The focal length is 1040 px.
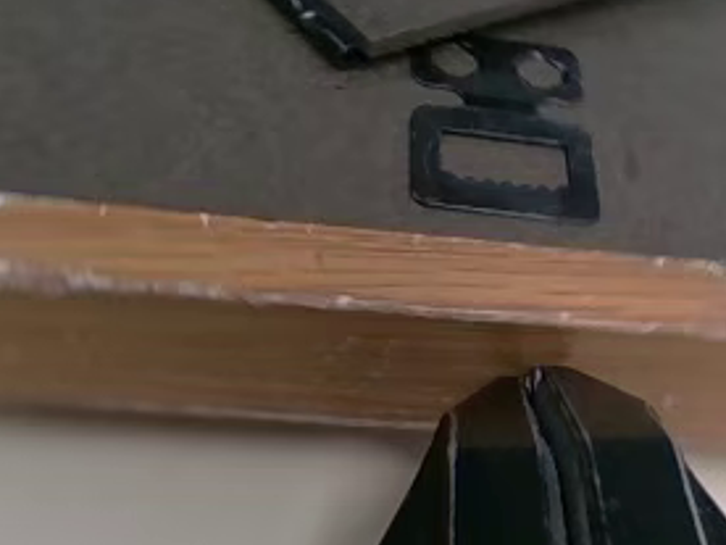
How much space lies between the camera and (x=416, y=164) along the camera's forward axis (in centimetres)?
10.4

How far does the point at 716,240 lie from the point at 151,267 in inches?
2.17

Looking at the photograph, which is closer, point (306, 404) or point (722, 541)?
point (722, 541)

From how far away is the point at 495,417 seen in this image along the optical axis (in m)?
0.086

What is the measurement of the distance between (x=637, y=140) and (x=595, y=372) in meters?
0.029

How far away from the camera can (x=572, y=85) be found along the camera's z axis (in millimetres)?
117

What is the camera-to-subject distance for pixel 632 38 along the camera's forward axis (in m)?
0.124

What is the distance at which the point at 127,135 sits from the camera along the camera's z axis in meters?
0.101

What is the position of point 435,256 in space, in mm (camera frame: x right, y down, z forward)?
(7, -1, 95)

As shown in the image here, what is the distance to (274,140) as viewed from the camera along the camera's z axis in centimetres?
10.3

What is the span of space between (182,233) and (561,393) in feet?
0.118

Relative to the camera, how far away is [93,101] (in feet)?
0.342

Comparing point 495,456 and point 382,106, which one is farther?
point 382,106

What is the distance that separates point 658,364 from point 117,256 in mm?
50

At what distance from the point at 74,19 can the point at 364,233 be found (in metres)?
0.041

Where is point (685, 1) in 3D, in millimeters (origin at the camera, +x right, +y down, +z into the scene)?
(41, -35, 130)

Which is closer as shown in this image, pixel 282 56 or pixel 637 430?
pixel 637 430

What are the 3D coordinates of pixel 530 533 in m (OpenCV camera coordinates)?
(0.011, 0.017, 0.068)

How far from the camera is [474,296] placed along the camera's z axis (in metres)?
0.092

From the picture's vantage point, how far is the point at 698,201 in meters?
0.106
